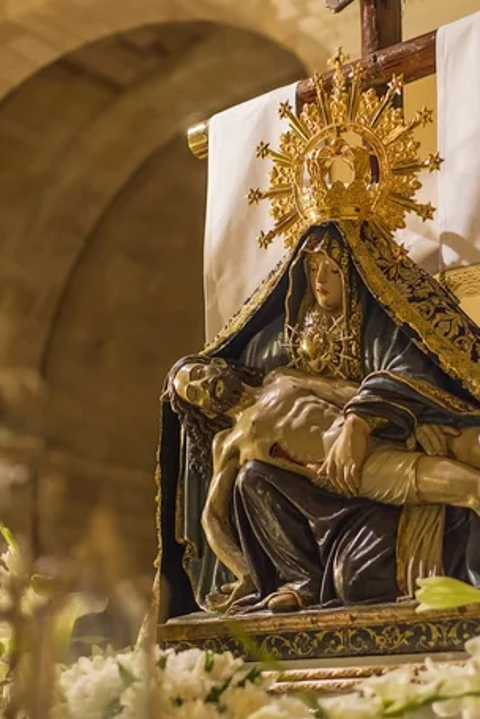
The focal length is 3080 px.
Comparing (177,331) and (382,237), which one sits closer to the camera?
(382,237)

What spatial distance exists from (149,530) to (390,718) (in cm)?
1168

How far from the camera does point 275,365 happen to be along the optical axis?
578 cm

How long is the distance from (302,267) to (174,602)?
2.20 feet

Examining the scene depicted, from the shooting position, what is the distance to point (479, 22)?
615cm

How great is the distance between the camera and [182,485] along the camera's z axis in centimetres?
587

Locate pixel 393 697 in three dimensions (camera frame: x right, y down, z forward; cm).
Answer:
(17, 37, 339)

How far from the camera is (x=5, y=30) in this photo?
1170 centimetres

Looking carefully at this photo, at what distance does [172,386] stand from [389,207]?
52 centimetres

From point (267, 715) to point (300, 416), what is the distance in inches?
69.5

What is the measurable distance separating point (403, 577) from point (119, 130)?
9150 mm

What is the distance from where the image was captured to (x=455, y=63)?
6174 mm

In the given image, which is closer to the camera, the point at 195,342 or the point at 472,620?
the point at 472,620

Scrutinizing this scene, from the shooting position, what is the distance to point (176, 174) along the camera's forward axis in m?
14.7

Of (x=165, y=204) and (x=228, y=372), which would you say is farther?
(x=165, y=204)

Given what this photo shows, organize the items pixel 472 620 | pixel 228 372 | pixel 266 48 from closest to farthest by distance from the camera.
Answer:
pixel 472 620
pixel 228 372
pixel 266 48

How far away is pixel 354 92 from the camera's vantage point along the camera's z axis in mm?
5844

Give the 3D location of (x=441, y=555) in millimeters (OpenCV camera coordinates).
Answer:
(329, 320, 5033)

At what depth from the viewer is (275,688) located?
4.92 m

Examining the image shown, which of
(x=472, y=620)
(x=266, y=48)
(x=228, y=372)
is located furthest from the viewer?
(x=266, y=48)

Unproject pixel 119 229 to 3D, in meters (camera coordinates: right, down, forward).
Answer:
(-0.57, -0.61, 14.60)

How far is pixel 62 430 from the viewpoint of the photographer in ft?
47.3

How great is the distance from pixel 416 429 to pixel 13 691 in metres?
2.52
